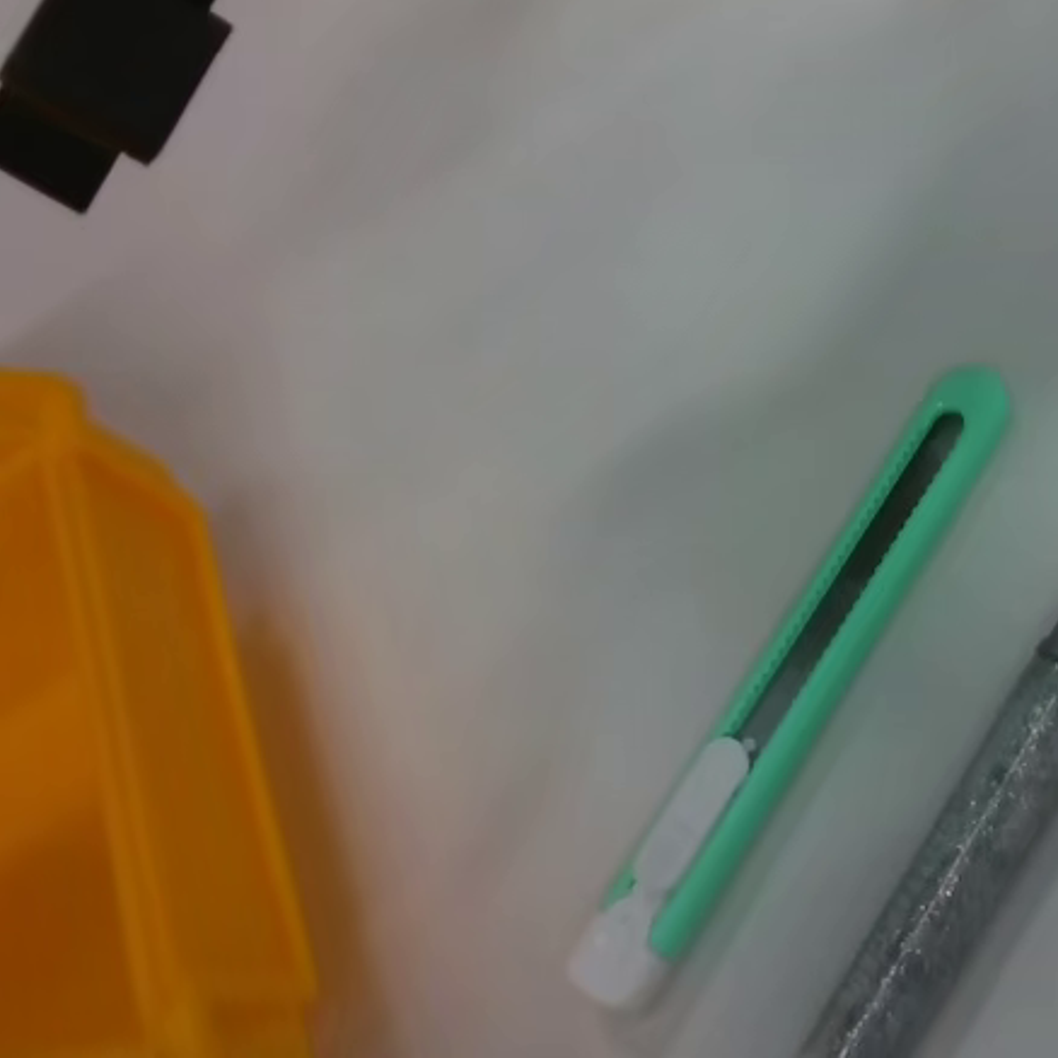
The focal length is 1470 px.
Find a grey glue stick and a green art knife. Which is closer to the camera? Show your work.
Grey glue stick: pixel (1010, 841), depth ≈ 23.2 cm
Green art knife: pixel (817, 687), depth ≈ 25.6 cm
Depths: 23.2 < 25.6
Closer to the camera: grey glue stick
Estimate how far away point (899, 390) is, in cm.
28.3
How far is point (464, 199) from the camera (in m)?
0.353
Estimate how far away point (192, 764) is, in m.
0.252
